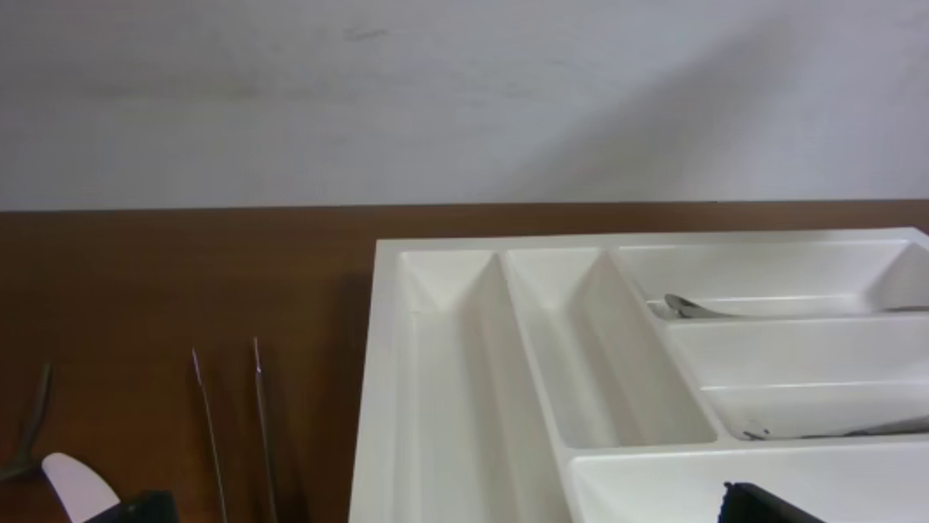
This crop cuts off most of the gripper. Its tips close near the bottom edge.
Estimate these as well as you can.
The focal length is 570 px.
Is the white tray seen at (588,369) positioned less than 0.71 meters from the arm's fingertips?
Yes
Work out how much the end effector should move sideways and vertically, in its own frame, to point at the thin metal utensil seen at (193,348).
Left 18.3 centimeters, down 12.4 centimeters
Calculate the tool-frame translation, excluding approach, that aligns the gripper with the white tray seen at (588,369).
Right 8.9 centimeters, down 12.5 centimeters
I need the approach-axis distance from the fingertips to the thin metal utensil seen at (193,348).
27.6 centimeters
